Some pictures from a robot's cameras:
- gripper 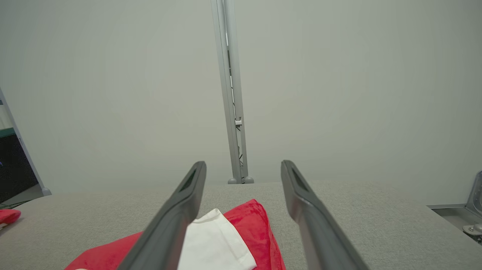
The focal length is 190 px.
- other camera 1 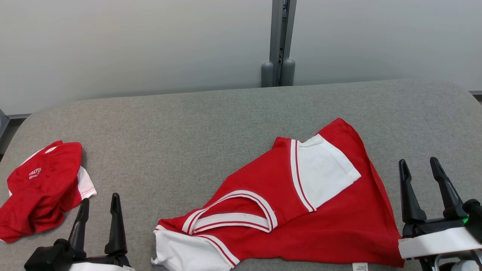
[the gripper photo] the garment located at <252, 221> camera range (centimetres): 32
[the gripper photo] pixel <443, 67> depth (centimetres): 60
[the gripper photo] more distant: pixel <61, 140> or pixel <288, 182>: pixel <61, 140>
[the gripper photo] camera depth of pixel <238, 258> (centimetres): 25
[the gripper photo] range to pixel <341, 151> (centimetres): 72
